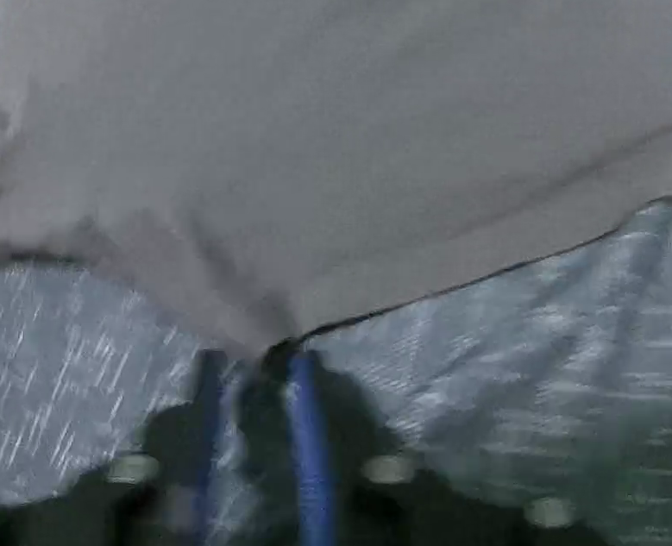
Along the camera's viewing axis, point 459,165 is 0.144 metres out.
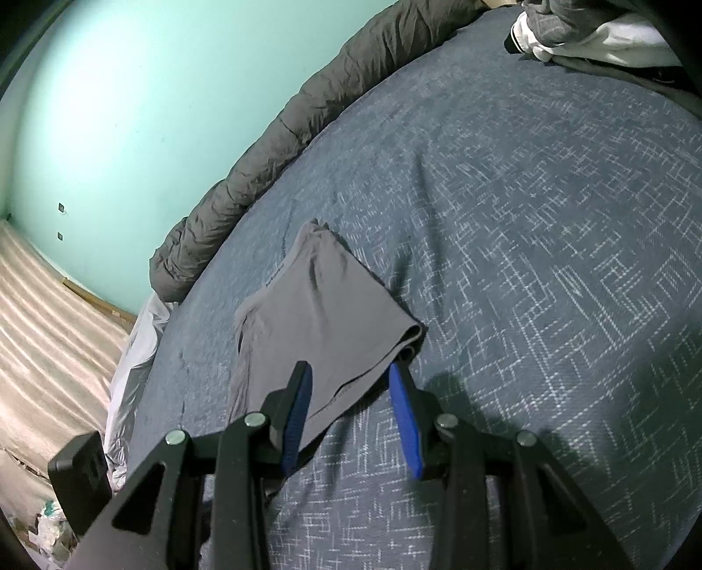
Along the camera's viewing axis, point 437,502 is 0.084 metres out.
